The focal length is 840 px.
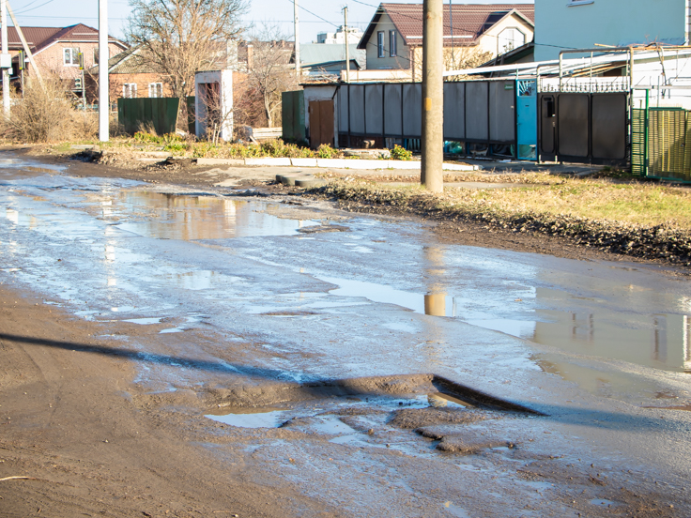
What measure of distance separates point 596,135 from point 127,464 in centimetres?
2085

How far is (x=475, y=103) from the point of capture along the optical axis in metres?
28.7

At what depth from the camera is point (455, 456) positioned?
14.6ft

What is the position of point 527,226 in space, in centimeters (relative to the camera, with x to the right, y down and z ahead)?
(278, -50, 1283)

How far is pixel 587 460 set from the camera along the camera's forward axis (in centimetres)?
436

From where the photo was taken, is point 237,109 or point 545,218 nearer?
point 545,218

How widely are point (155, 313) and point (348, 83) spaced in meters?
27.8

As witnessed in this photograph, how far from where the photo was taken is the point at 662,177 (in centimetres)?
1946

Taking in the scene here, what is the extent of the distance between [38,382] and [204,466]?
1.96 meters

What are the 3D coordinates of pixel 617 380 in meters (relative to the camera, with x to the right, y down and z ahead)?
(1.84, 0.82, 5.70)

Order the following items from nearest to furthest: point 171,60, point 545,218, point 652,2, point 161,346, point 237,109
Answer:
point 161,346 → point 545,218 → point 652,2 → point 237,109 → point 171,60

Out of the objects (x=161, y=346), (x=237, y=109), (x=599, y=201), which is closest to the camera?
(x=161, y=346)

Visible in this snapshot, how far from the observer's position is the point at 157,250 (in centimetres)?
1113

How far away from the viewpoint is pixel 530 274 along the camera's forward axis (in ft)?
31.2

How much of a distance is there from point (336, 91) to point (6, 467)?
1238 inches

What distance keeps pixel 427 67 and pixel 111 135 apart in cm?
3288

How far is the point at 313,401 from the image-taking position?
5.38m

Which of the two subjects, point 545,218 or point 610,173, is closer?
point 545,218

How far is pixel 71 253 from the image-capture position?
10.9 m

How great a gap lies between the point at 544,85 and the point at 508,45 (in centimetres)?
3817

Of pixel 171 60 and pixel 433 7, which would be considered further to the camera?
pixel 171 60

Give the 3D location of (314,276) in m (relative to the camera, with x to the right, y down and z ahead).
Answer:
(-0.35, 0.19, 9.40)

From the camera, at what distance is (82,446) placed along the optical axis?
462 cm
